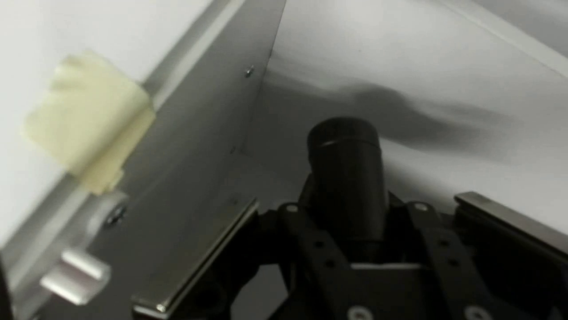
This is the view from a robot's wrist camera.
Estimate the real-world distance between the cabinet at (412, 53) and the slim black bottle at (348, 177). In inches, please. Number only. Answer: 3
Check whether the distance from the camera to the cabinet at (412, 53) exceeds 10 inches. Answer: no
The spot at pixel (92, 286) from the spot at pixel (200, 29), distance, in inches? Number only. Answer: 3
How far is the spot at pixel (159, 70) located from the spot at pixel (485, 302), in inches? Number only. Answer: 4
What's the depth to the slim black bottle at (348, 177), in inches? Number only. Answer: 5
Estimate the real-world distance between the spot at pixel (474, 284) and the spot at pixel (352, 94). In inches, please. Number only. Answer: 5
